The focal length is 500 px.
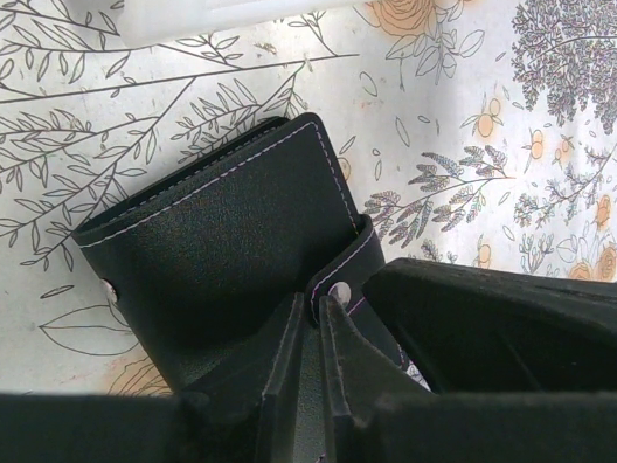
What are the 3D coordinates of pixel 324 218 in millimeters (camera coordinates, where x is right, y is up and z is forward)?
(5, 4, 157)

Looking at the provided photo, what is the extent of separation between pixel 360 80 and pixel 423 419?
16.0cm

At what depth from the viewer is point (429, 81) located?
20.3 cm

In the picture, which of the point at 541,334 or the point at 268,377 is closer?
the point at 268,377

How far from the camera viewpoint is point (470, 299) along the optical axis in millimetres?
119

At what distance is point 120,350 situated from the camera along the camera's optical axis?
13.9cm

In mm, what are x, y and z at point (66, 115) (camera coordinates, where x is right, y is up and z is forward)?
(-60, 29, 125)

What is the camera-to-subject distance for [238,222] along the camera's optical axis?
139 mm

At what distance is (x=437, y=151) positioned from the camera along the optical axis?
0.21m

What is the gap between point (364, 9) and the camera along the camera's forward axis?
179mm

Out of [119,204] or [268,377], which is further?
[119,204]

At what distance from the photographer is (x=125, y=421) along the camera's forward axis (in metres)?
0.03

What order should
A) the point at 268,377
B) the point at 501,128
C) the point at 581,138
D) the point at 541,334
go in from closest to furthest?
the point at 268,377 → the point at 541,334 → the point at 501,128 → the point at 581,138

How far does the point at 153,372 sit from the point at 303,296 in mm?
49

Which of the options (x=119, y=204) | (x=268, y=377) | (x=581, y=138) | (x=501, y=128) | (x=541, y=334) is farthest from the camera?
(x=581, y=138)

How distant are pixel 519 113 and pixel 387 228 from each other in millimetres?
103

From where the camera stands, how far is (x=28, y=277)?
124mm

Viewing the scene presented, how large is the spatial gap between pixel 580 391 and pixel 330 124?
4.39 inches

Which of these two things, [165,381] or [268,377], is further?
[165,381]

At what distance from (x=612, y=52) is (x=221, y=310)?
29.3cm

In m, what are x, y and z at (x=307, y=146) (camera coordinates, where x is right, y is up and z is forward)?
(0.000, 0.025, 0.152)

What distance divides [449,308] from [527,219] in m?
0.16

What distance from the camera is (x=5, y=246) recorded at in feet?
0.39
